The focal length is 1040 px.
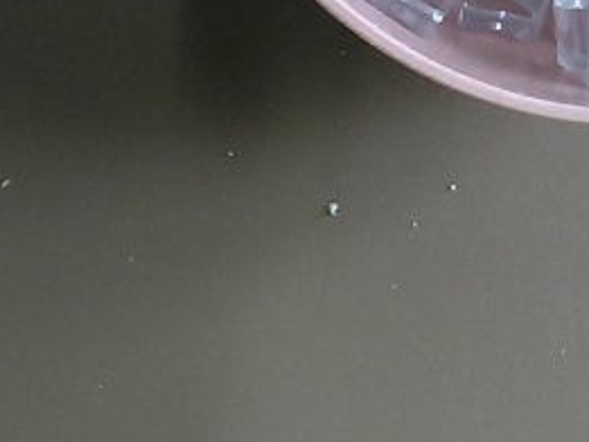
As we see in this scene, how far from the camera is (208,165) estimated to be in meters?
0.328

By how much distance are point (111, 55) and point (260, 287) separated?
8.4 cm

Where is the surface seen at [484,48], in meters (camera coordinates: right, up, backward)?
(0.050, 0.046, -0.275)

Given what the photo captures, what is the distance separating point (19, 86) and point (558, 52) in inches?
6.45

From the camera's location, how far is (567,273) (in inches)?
12.66

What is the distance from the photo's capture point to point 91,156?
0.331 m

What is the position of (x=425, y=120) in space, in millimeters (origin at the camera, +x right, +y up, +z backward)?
(41, 31, -322)

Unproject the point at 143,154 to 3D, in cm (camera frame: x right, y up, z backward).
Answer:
(-4.6, 2.0, -32.9)

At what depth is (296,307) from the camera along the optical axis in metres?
0.329

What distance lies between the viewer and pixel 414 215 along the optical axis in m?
0.324

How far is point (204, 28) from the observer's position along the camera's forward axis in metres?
0.325

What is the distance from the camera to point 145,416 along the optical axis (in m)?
0.335

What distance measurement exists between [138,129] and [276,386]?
0.297 feet

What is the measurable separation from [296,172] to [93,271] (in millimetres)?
70

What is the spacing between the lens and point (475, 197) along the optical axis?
1.057 feet

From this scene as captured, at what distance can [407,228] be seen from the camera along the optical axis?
1.065 feet

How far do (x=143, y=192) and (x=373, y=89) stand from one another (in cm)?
7.8

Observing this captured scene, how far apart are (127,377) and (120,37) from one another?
105 millimetres
